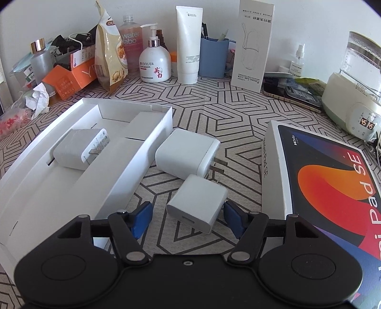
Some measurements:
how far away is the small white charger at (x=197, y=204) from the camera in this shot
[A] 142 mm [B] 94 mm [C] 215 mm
A
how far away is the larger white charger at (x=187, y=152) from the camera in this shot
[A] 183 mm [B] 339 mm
A
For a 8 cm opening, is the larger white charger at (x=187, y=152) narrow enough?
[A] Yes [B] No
A
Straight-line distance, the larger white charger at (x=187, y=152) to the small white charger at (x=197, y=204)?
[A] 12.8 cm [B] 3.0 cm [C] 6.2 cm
C
